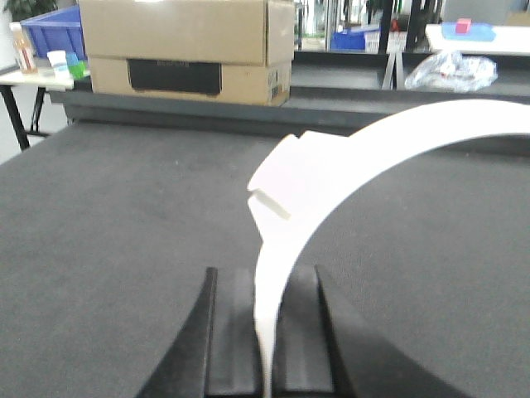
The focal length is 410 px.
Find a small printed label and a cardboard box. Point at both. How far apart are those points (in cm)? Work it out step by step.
Small printed label: at (274, 80), depth ≈ 96.8 cm
Cardboard box: at (183, 28), depth ≈ 91.2 cm
Difference across the image ≈ 22.6 cm
Depth difference = 96.8 - 91.2 = 5.6 cm
Straight-line distance = √(difference across the image² + depth difference²) = √(22.6² + 5.6²) = 23.3 cm
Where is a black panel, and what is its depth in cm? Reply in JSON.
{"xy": [175, 76], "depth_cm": 96.5}
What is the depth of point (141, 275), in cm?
56.9
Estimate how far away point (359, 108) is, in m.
1.06
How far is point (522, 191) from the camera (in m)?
0.72
